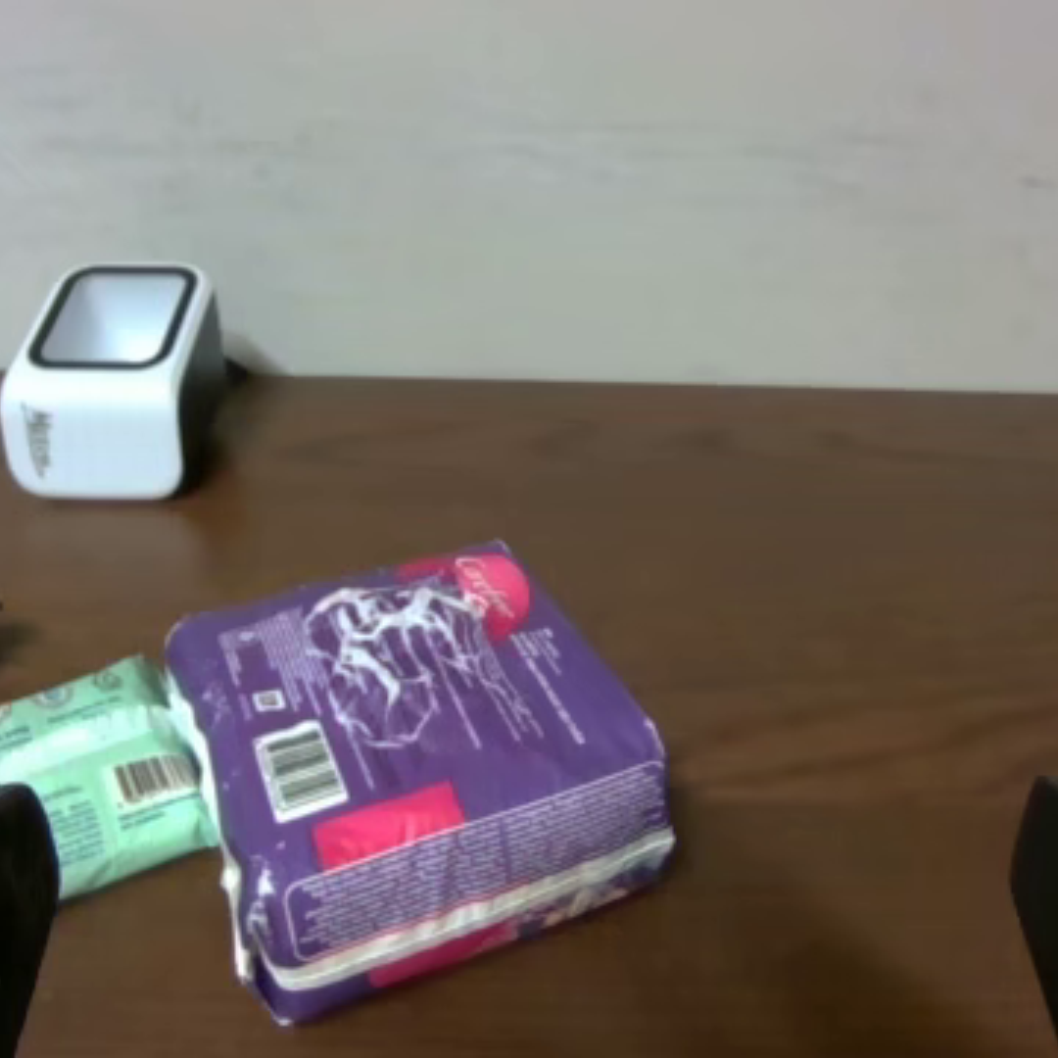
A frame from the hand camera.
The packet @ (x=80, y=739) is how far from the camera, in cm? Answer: 29.0 centimetres
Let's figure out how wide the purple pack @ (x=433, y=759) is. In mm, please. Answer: 117 millimetres
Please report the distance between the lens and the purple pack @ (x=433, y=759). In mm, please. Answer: 254 millimetres
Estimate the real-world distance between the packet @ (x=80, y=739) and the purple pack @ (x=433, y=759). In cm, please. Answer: 11.7 centimetres
